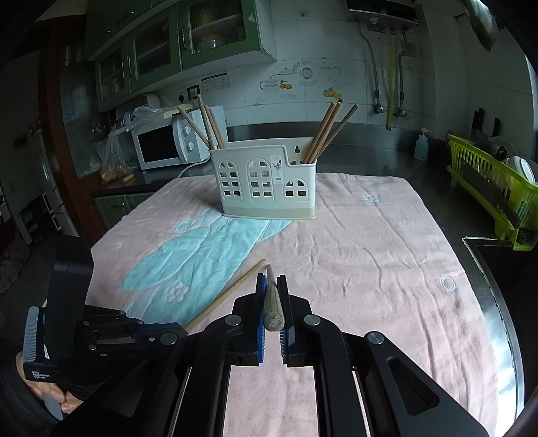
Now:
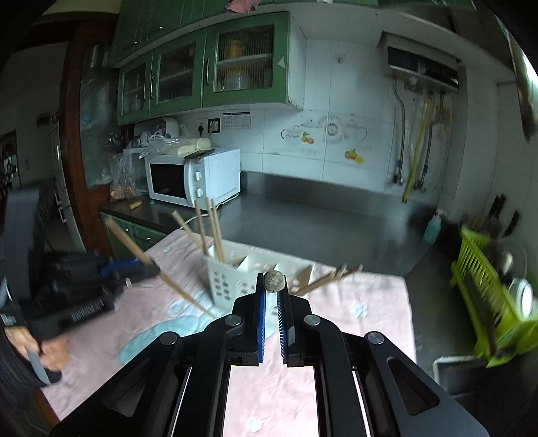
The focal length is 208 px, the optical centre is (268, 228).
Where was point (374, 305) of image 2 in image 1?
[384, 194]
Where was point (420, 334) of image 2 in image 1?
[438, 218]
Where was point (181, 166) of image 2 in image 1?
[169, 127]
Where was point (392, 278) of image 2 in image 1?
[394, 177]
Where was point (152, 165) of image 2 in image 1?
[140, 135]
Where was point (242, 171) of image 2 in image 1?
[228, 127]
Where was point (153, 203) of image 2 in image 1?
[145, 173]
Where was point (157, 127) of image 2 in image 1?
[139, 104]
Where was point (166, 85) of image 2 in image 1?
[144, 61]
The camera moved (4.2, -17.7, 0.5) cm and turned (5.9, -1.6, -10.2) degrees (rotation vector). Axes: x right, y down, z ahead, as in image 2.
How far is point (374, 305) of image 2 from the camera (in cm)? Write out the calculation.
Match in image 1: (384, 194)
Lens distortion: too large to triangulate
Estimated depth ≈ 44.3 cm
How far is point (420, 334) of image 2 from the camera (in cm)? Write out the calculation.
Match in image 1: (438, 218)
Lens distortion: too large to triangulate
Estimated depth ≈ 35.7 cm
